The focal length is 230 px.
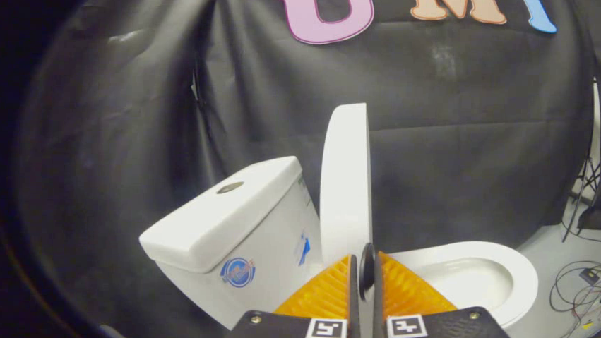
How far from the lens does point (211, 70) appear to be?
0.645 meters

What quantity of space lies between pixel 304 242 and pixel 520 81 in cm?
84.4

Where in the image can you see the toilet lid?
(344,180)

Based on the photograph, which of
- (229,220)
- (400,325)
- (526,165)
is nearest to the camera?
(400,325)

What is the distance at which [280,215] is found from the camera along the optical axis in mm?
356

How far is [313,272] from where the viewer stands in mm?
402

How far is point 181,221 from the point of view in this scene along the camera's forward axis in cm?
28.3

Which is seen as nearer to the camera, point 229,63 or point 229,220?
point 229,220

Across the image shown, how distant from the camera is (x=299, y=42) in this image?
0.649 metres

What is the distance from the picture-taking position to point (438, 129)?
0.593 meters

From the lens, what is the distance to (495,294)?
0.940 feet

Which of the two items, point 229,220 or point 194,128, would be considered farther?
point 194,128

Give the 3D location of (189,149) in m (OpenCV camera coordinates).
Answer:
(-0.325, -0.060, 0.613)

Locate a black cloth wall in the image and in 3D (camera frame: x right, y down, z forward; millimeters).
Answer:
(457,137), at (469, -113, 581)

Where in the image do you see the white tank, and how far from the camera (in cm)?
(238,222), 26.8 cm

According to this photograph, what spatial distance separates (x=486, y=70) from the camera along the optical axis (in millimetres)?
484

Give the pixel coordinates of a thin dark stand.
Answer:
(580,194)

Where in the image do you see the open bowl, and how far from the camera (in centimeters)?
(472,276), 37.9 centimeters

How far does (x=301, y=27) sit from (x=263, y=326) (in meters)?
0.812

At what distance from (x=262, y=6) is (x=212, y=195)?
755 mm

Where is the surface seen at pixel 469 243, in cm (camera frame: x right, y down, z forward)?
(39.5, 21.7, 42.4)

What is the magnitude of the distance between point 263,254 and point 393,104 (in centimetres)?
57.7

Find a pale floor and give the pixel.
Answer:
[559,245]
